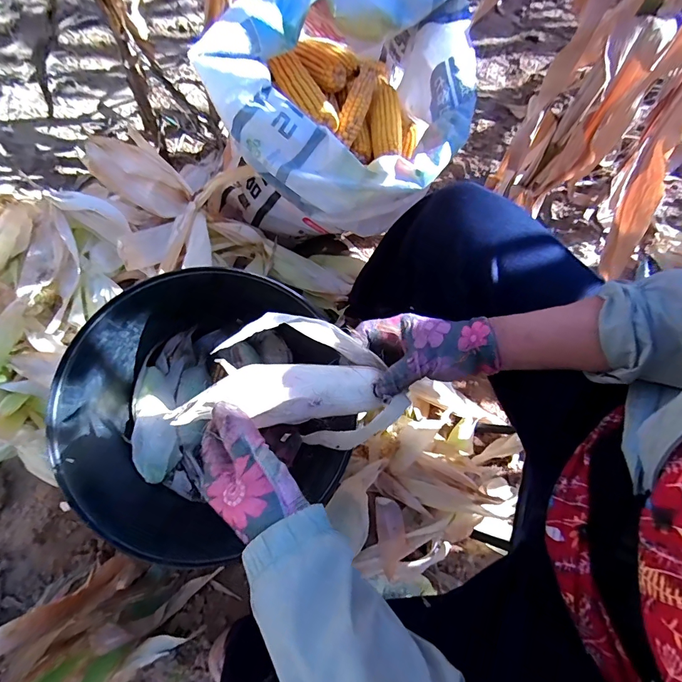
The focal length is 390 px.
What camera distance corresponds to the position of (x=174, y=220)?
2.177 ft

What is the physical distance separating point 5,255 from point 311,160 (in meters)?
0.560

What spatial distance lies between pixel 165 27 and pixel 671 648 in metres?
1.687

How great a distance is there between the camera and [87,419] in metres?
0.448

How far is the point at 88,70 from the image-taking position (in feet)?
3.682

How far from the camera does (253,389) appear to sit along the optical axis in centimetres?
31.3

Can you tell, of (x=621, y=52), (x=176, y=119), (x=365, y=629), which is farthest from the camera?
(x=176, y=119)

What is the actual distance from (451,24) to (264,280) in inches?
18.45

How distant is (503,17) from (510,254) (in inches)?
55.23

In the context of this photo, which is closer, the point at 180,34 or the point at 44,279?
the point at 44,279

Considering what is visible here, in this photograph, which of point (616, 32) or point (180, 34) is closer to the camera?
point (616, 32)

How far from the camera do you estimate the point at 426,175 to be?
20.69 inches

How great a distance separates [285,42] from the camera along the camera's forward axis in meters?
0.534

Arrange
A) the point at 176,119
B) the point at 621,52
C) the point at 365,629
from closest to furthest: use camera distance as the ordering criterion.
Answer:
the point at 365,629 < the point at 621,52 < the point at 176,119

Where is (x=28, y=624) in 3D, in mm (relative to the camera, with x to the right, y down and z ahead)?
(-305, 277, 381)

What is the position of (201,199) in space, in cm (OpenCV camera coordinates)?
(-24.2, -24.6, 67.8)

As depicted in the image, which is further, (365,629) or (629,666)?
(629,666)

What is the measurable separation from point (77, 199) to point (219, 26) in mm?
338

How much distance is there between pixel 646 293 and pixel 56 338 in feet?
2.498

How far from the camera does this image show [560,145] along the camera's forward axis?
0.579 metres

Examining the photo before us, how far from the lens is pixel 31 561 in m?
0.648

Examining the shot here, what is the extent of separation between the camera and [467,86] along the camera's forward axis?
1.811 feet

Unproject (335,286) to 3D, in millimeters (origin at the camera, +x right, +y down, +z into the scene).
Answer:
(-11, -108, 777)
